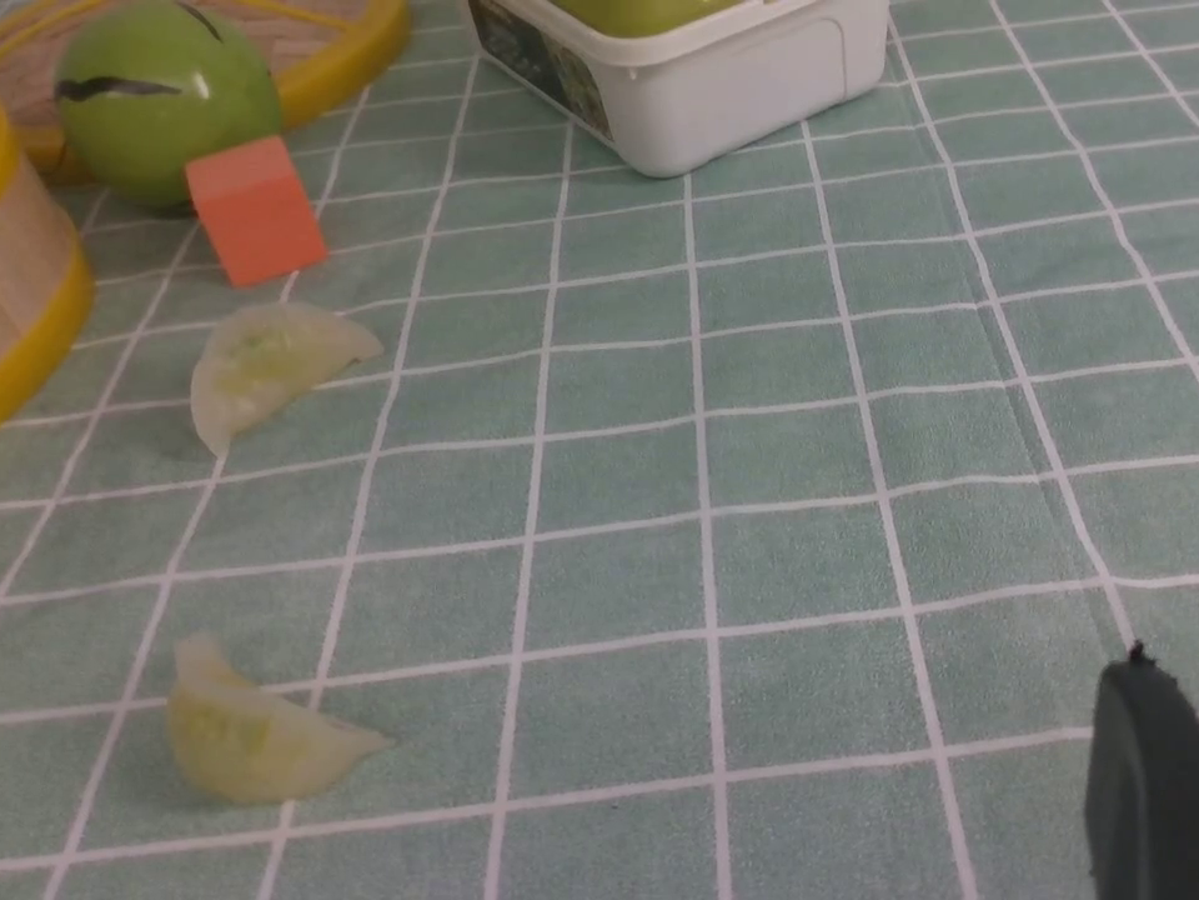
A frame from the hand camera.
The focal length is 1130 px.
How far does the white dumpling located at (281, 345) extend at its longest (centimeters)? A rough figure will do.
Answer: 5
